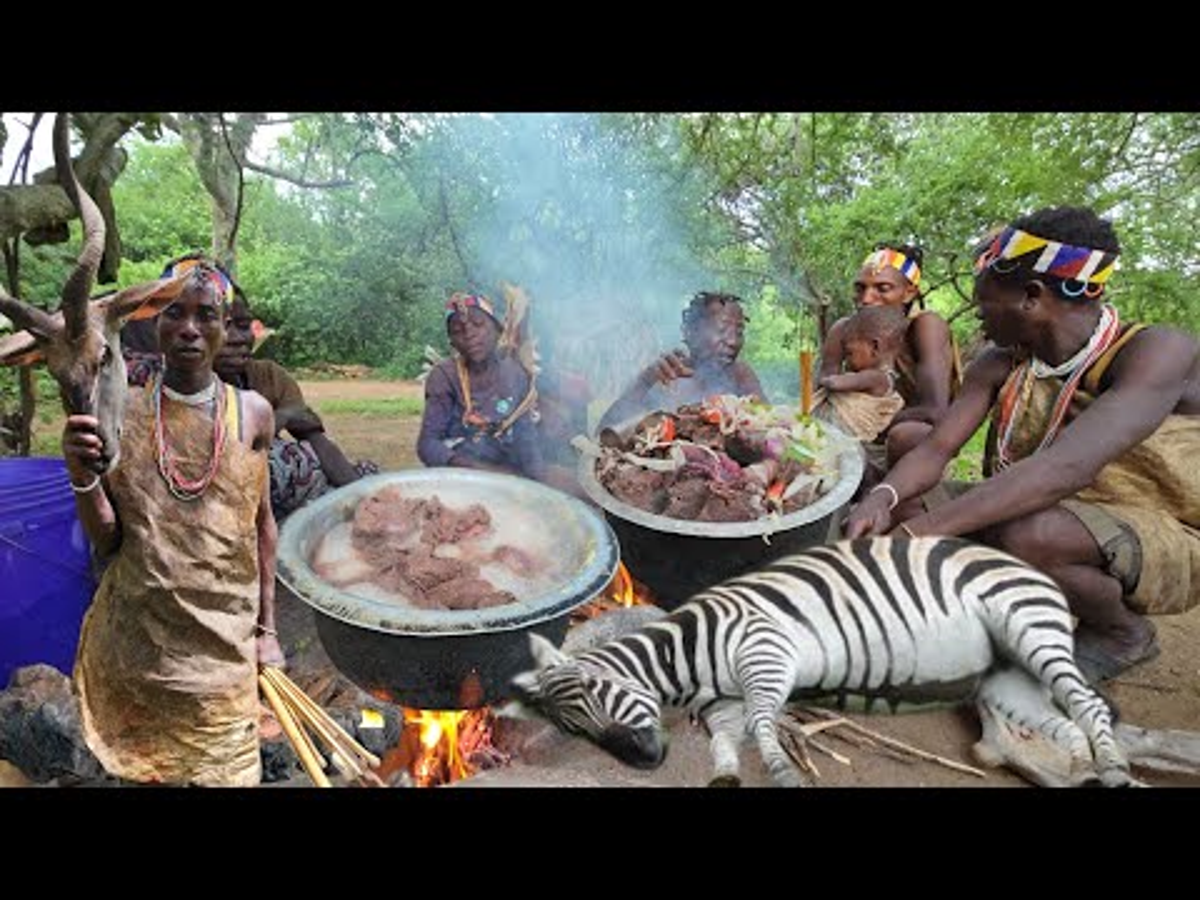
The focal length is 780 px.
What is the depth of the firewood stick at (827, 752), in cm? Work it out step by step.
Edges: (807, 739), (851, 765)
Actual size ≈ 15.4 cm
Apparent size = sqrt((851 - 807)^2 + (765 - 739)^2) = 51 px
Distance from the camera = focal length * actual size / apparent size = 780 * 15.4 / 51 = 235.5 cm
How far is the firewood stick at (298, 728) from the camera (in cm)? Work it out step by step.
Edges: (264, 669), (328, 787)
Actual size ≈ 40.1 cm
Apparent size = sqrt((328 - 264)^2 + (787 - 669)^2) = 134 px
Distance from the camera = focal length * actual size / apparent size = 780 * 40.1 / 134 = 233.4 cm
